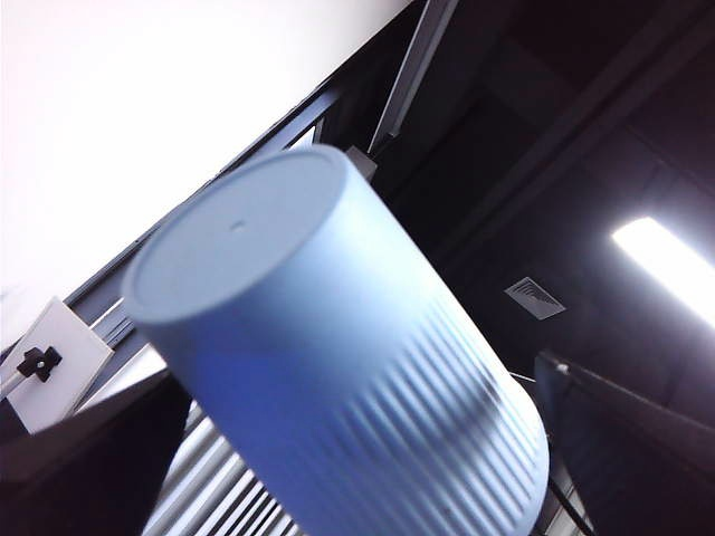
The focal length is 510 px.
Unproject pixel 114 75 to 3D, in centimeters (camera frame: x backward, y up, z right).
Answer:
(-94.7, 36.0, -46.6)

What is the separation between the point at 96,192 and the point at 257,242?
118.0cm

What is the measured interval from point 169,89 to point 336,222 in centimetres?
116.9

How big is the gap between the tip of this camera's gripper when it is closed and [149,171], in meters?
1.249

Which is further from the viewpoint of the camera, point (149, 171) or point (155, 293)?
point (149, 171)

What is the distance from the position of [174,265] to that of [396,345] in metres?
0.046

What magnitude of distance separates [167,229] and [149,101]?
1.109 meters

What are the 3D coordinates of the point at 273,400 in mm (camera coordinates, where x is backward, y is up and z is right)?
(-94, -25, -17)

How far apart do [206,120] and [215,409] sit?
1.325 metres

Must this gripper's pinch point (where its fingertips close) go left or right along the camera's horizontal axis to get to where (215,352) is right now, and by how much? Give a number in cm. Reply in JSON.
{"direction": "left", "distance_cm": 2.7}

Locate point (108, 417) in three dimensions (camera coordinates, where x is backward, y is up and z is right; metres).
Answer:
(-0.095, -0.028, -0.048)

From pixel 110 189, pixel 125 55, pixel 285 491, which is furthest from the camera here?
pixel 110 189

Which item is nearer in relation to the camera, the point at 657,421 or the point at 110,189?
the point at 657,421

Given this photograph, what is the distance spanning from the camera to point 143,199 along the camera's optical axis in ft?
4.216

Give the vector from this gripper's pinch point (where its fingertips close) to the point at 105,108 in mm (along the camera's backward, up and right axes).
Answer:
(-850, 335, -501)

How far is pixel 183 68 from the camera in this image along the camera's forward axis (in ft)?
3.643

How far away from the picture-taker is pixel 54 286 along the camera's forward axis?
1.175 meters

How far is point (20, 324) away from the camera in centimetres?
115.0

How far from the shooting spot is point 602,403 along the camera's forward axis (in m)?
0.098

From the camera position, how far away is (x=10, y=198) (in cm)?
90.0

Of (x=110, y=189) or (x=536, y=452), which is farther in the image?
(x=110, y=189)

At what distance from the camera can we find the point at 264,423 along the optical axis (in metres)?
0.098

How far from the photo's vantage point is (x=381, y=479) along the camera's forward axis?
0.329 feet

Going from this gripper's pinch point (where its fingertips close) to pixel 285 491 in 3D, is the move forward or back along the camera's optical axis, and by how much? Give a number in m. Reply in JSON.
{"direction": "back", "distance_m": 0.026}

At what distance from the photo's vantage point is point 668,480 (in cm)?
7.9

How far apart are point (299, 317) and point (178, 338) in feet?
0.073

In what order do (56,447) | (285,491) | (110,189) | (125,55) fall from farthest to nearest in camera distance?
1. (110,189)
2. (125,55)
3. (285,491)
4. (56,447)
